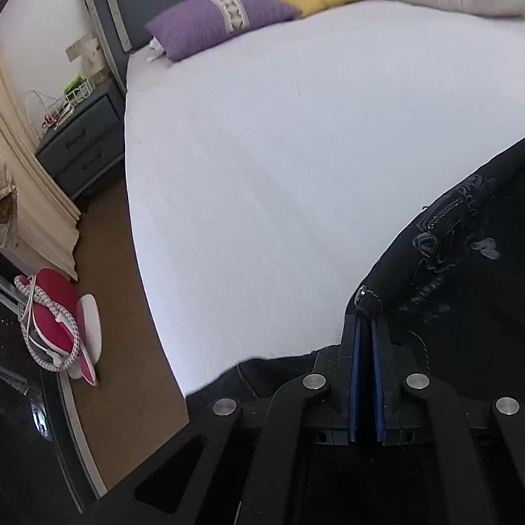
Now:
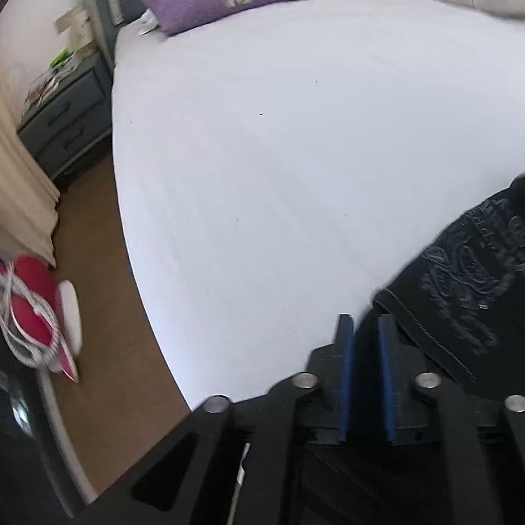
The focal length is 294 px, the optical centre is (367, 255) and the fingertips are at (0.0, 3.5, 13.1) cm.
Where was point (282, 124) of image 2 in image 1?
[277, 133]
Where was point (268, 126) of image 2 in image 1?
[264, 136]
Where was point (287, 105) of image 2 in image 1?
[283, 116]
